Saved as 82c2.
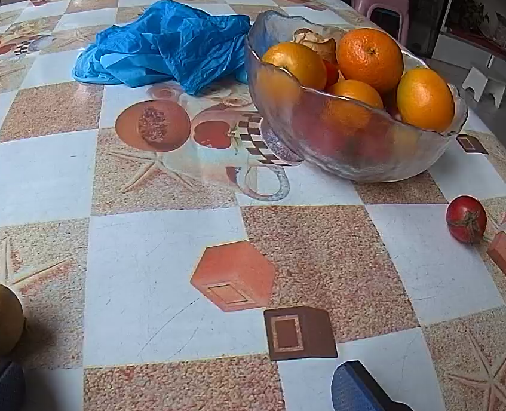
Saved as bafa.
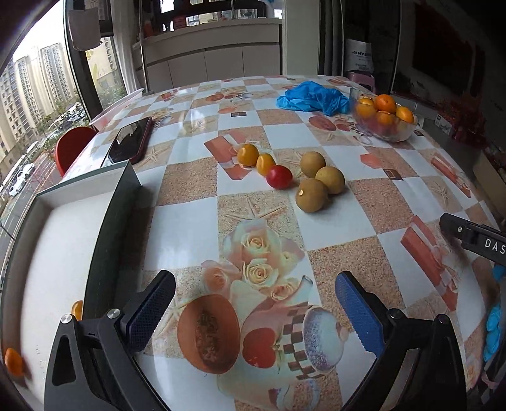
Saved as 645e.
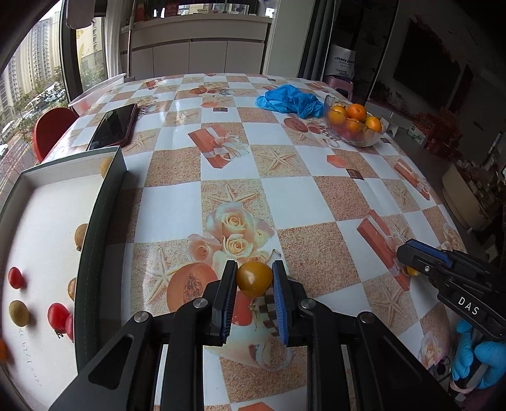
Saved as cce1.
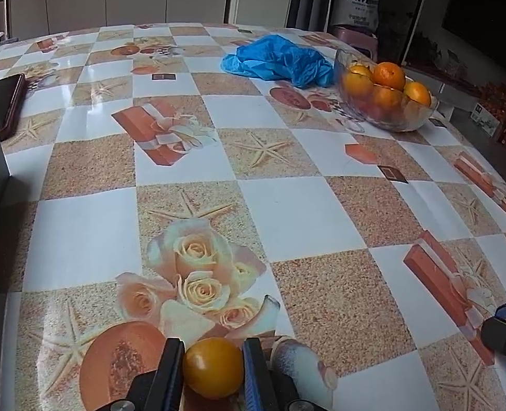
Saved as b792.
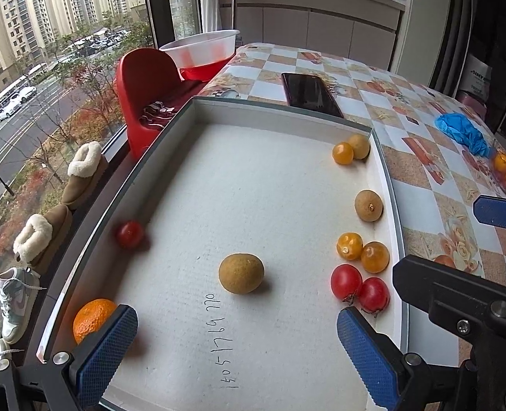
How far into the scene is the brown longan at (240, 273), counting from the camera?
About 13.6 cm from the camera.
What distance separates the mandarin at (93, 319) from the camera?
10.3 cm.
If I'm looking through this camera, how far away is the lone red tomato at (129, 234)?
It's 15.8 cm away.
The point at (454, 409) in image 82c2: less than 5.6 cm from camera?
no
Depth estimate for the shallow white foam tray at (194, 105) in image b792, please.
26.1 cm, roughly.
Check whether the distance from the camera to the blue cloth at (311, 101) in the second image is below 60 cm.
yes
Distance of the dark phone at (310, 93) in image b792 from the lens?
Close to 34.3 cm.
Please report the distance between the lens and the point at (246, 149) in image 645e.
Maybe 23.9 cm.
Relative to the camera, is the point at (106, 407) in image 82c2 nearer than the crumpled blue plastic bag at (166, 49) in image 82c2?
yes
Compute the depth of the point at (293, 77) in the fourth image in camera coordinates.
Roughly 34.7 cm.
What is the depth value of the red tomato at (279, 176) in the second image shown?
The depth is 16.6 cm.
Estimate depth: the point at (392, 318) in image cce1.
Somewhere near 15.1 cm.
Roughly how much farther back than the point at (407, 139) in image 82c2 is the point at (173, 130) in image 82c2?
Just about 4.7 cm.
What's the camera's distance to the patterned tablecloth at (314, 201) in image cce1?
Around 20.6 cm.
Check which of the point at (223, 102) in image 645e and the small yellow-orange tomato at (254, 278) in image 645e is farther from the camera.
the point at (223, 102) in image 645e
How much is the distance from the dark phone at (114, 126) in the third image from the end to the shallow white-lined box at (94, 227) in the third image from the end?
About 23.1 cm.
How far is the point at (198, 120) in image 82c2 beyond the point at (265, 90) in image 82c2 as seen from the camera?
Around 3.9 cm, I think.
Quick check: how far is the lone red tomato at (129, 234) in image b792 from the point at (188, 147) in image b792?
They're about 12.5 cm apart.
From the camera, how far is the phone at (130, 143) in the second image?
24.9 cm, roughly.
